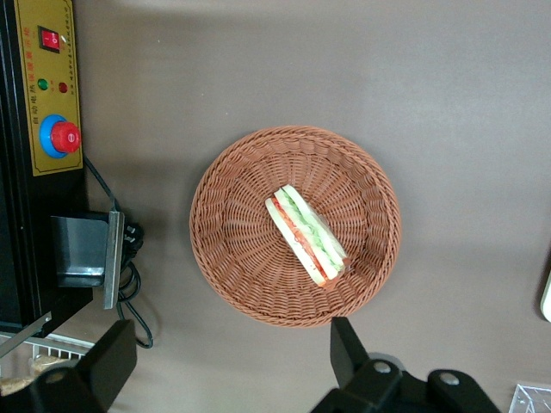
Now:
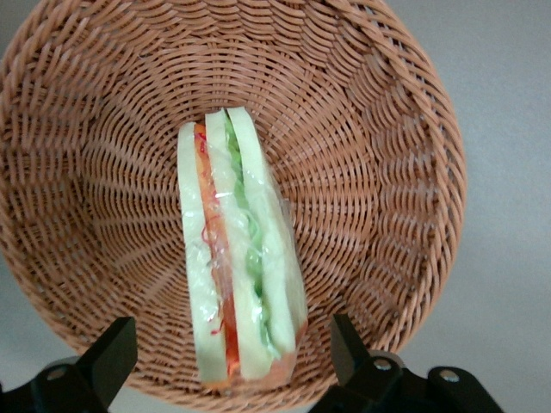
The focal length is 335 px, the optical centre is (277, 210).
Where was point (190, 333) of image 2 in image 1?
[299, 294]
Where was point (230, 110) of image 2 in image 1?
[283, 187]
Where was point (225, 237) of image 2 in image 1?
[303, 237]
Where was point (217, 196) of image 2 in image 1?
[294, 223]
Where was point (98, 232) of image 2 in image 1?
[239, 262]
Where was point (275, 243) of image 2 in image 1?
[323, 232]
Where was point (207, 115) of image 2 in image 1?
[275, 193]
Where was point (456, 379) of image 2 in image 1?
on the gripper
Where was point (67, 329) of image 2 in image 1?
[246, 308]
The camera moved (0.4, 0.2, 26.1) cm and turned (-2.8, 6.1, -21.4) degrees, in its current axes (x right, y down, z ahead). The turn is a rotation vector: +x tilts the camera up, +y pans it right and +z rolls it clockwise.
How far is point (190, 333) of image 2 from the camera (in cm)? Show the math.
In image 1: (299, 294)
Lens distortion: small
Without the rotation = (299, 294) rotated by (2.8, -6.1, 21.4) degrees = (235, 273)
Shift in y = 273 - 333 = -60 px
Pixels from centre = 273 - 210 = 63 px
Depth = (focal length × move down - pixels from centre × move ahead) / shift = (335 × 0.2 - 63 × 26.1) / (-60) = (67 - 1644.3) / (-60) = -1577.3 / (-60) = 26.3 cm
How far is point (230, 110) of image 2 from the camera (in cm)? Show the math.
In image 1: (283, 187)
Lens distortion: small
Without the rotation = (283, 187) rotated by (2.8, -6.1, 21.4) degrees = (259, 168)
Shift in y = 168 - 110 = 58 px
Pixels from centre = 168 - 210 = -42 px
Depth = (focal length × move down - pixels from centre × move ahead) / shift = (335 × 0.2 - (-42) × 26.1) / 58 = (67 - (-1096.2)) / 58 = 1163.2 / 58 = 20.1 cm
